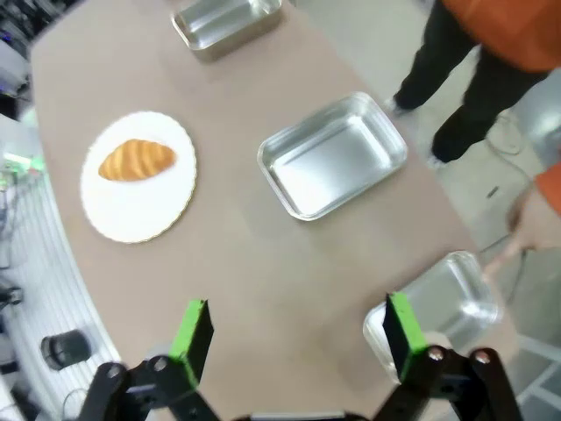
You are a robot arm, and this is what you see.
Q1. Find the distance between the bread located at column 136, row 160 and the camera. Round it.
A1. 46 centimetres

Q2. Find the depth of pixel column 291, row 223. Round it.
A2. 46 centimetres

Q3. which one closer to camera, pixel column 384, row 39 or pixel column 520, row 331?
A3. pixel column 520, row 331

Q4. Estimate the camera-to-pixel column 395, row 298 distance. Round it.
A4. 12 centimetres

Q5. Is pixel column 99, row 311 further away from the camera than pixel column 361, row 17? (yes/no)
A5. no

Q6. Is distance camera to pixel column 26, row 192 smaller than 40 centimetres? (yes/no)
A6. no

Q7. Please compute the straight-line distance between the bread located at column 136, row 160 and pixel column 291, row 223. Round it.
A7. 26 centimetres

